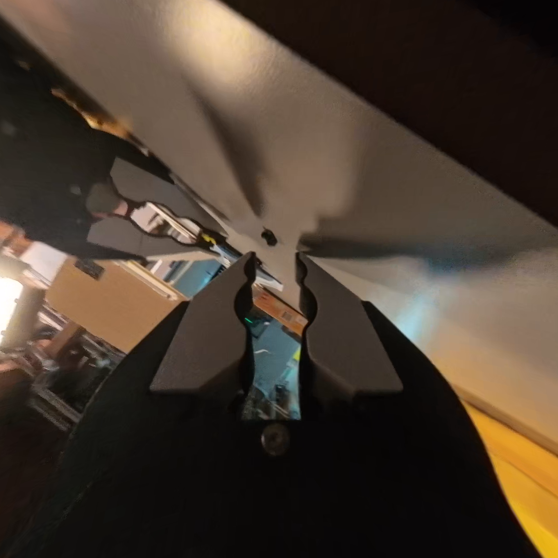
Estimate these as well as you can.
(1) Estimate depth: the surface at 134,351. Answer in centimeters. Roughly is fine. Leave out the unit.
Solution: 7
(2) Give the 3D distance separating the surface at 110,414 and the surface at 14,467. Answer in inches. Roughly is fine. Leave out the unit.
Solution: 132
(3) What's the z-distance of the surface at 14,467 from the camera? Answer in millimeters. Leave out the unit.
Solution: 2008
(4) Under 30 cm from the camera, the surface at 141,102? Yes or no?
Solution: yes
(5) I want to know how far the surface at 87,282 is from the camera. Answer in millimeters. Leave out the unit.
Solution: 609
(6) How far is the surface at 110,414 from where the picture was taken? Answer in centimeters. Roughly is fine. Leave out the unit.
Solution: 6
